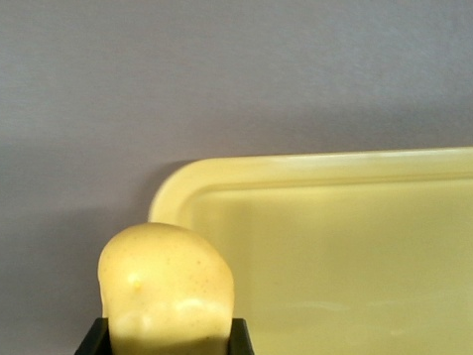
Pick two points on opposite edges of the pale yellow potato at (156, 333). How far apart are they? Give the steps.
Real span ≈ 4.5 cm
Edge pixels: (110, 333), (229, 333)
Span in the image = 229 − 110 = 119 px
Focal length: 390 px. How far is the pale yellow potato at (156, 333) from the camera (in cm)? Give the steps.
Depth = focal length × real span / span in the image = 390 × 4.5 / 119 = 14.7 cm
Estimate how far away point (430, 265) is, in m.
0.254
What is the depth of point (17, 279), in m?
0.246
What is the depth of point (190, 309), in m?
0.139
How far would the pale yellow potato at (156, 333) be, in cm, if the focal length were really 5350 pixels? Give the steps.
Depth = focal length × real span / span in the image = 5350 × 4.5 / 119 = 202.3 cm
